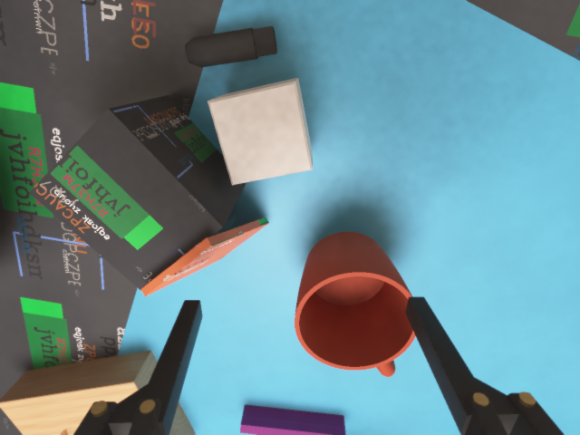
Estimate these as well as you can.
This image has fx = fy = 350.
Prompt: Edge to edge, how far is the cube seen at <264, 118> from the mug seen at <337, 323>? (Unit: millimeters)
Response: 56

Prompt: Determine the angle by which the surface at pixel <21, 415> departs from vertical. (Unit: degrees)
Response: 90

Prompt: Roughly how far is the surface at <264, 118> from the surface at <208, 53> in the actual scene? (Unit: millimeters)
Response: 54

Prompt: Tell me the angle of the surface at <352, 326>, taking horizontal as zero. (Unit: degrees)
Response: 84

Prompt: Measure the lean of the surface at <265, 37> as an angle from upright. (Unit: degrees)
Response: 90

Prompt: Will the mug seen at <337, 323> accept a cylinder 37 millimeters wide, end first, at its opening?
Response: Yes

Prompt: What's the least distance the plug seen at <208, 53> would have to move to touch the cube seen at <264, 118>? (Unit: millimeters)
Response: 14

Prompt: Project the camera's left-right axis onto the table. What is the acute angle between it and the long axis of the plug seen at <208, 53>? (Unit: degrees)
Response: 8

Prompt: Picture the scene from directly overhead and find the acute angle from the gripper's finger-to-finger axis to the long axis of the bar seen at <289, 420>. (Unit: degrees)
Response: 5

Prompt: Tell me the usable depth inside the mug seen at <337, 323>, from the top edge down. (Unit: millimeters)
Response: 54

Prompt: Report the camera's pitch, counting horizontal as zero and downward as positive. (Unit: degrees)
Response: 66

